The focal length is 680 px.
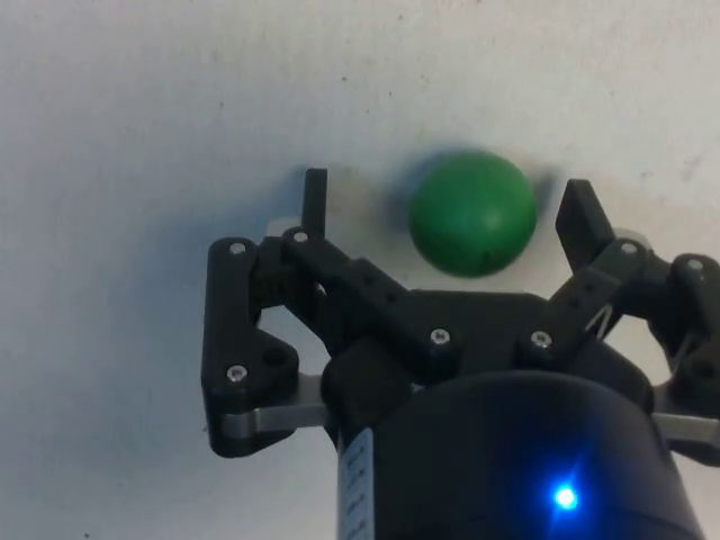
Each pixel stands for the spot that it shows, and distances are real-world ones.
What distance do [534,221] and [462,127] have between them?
0.133 ft

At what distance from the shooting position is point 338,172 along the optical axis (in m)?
0.24

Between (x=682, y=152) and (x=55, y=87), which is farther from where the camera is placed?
(x=682, y=152)

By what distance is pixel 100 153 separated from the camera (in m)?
0.24

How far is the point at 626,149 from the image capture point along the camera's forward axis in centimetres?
24.5

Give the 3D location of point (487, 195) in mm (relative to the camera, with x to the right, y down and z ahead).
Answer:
(40, -28, 218)

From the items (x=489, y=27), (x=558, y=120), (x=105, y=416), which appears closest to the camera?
(x=489, y=27)

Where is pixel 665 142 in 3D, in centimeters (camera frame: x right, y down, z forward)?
(10.7, -4.9, 24.4)

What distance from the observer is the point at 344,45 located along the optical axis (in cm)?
21.5

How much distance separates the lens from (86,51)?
0.21 metres

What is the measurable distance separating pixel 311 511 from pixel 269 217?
0.682 ft

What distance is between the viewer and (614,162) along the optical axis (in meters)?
0.25

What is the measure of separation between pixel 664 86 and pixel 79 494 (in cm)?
34.0

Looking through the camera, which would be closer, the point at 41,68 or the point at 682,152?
the point at 41,68

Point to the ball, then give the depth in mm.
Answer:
[473,214], 217 mm

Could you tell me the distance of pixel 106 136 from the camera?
23.2cm

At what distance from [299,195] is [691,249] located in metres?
0.16

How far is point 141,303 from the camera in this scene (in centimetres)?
28.2
